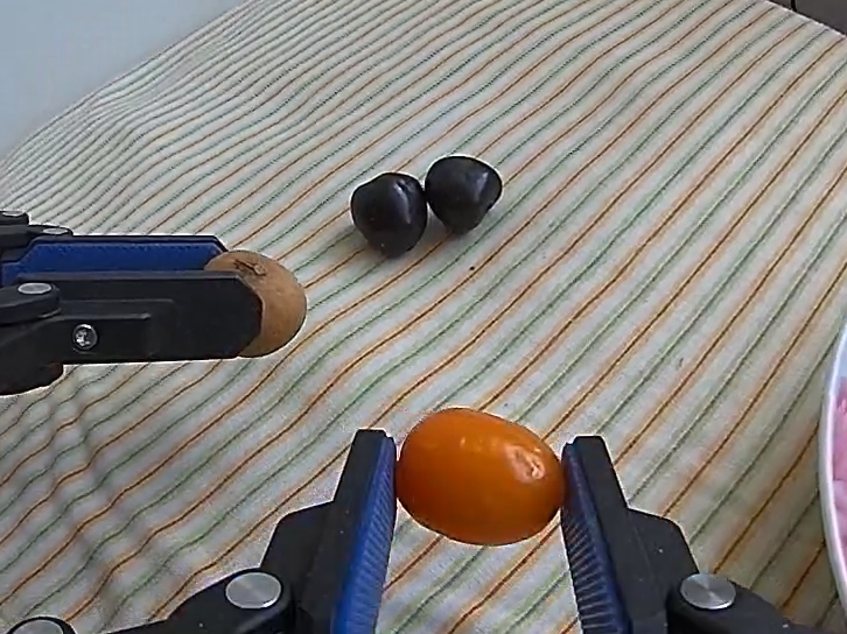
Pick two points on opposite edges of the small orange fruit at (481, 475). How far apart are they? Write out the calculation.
True size ≈ 2.3 cm
Endpoints: (461, 543), (499, 416)
Size in the image = sqrt((499 - 461)^2 + (543 - 416)^2) = 133 px
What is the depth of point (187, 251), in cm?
16.8
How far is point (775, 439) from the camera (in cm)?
17.2
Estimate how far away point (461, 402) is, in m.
0.193
